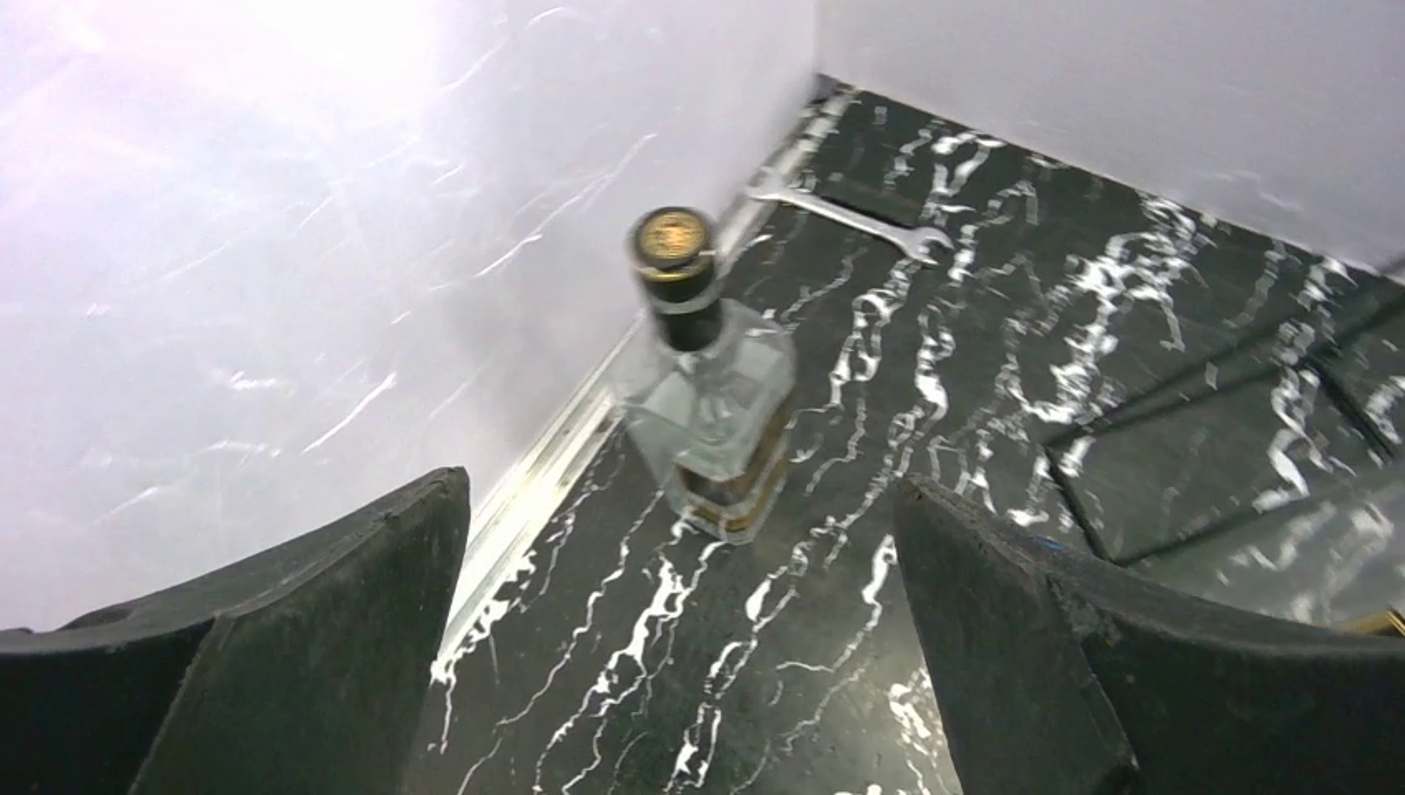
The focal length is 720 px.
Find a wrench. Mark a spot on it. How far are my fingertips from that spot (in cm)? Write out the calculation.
Where the fingertips would meet: at (677, 490), depth ~ 14.9 cm
Wrench: at (767, 189), depth ~ 58.2 cm
Ahead = object depth - fingertip depth = 58.2 - 14.9 = 43.3 cm
Right of the fingertips ~ 6.6 cm
Down from the fingertips ~ -19.3 cm
Total distance = sqrt(ahead**2 + right**2 + down**2) = sqrt(43.3**2 + 6.6**2 + (-19.3)**2) = 47.9 cm
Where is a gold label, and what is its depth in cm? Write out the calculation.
Pixel: (670, 236)
Edge pixels: (640, 236), (703, 236)
Size in pixels = 703 - 640 = 63 px
Actual size ~ 2.1 cm
Distance from the camera = focal length * actual size / size in pixels = 720 * 2.1 / 63 = 24.0 cm
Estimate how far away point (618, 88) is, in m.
0.43
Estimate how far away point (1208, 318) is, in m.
0.49
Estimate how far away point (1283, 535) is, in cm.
33.3
